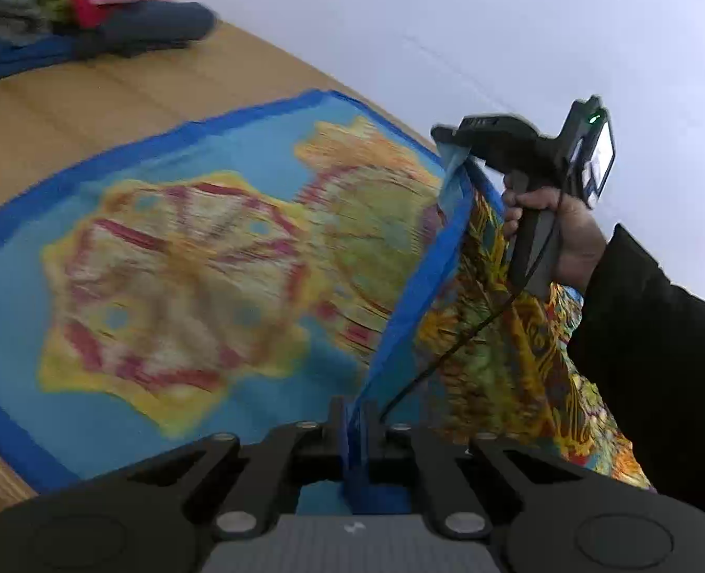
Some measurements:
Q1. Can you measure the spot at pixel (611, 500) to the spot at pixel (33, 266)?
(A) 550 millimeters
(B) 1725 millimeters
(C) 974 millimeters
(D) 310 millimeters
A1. (D)

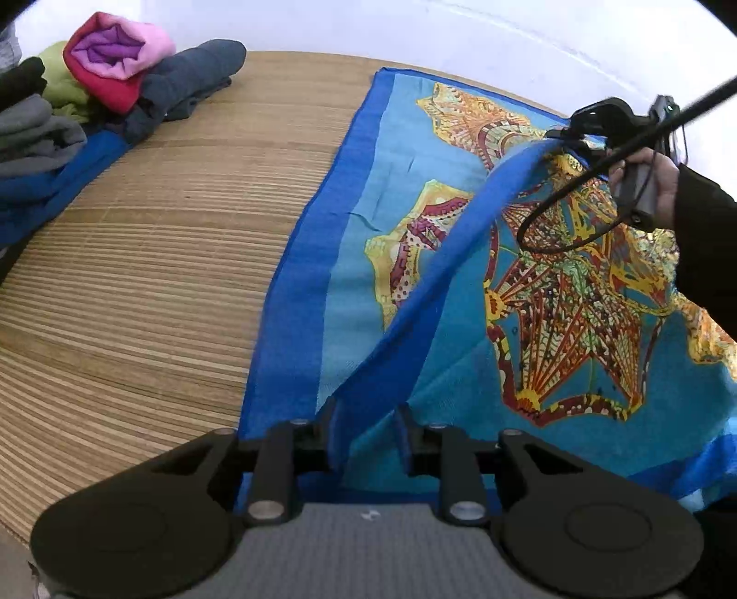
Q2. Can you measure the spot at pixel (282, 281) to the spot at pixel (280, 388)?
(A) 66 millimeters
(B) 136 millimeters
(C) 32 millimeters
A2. (A)

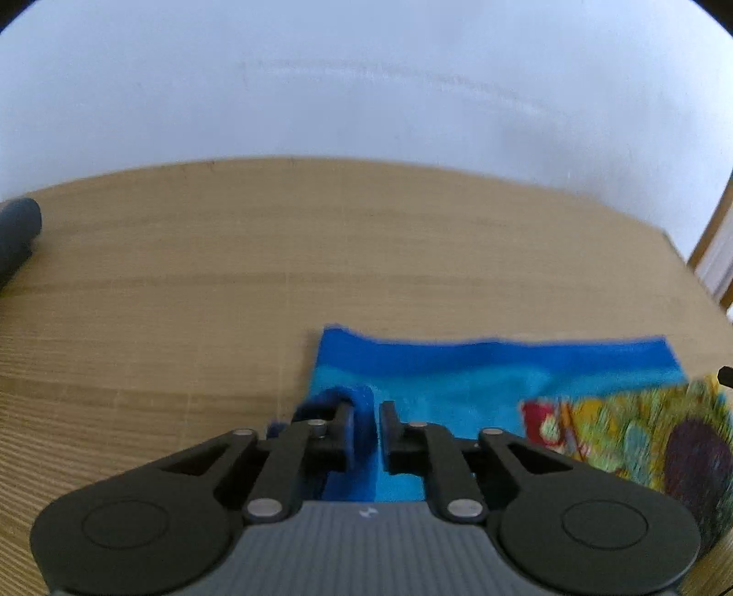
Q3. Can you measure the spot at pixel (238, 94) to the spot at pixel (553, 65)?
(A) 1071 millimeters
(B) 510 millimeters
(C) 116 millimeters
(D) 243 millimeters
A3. (B)

